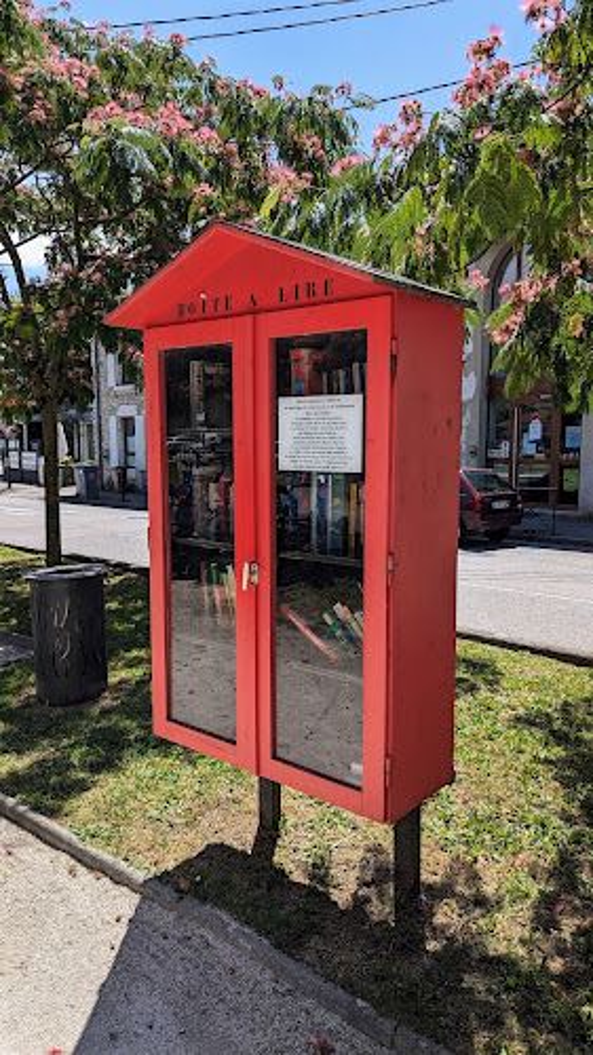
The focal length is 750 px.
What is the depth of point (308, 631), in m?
3.32
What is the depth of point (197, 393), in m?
3.64
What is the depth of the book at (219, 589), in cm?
369.3
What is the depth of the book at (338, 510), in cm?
322.5
